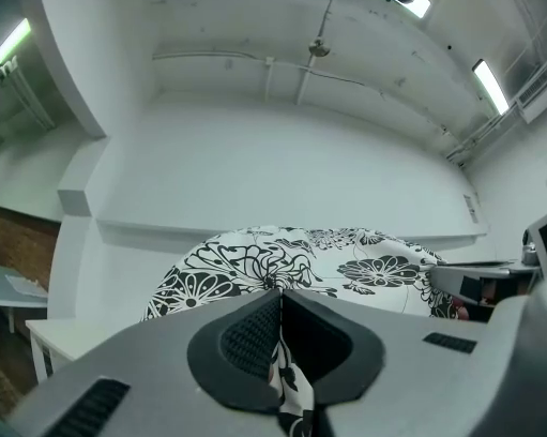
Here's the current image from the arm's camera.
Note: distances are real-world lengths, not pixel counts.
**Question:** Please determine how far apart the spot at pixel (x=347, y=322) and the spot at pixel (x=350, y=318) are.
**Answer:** 0.4 cm.

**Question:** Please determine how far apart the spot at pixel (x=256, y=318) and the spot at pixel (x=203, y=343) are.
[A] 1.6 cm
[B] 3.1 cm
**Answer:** B

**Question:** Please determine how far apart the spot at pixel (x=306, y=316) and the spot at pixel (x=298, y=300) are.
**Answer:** 1.1 cm.

